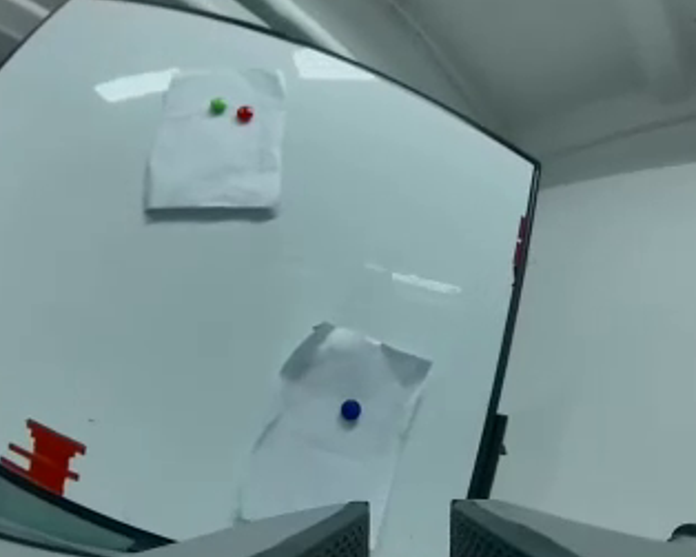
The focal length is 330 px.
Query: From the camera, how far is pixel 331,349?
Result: 47.9 centimeters
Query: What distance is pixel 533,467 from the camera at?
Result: 102.2 centimeters
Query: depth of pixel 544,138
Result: 202.3 centimeters
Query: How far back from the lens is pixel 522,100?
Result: 202.1 centimeters
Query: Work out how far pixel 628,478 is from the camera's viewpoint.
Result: 72.3 centimeters
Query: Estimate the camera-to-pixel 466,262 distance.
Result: 57.0 centimeters
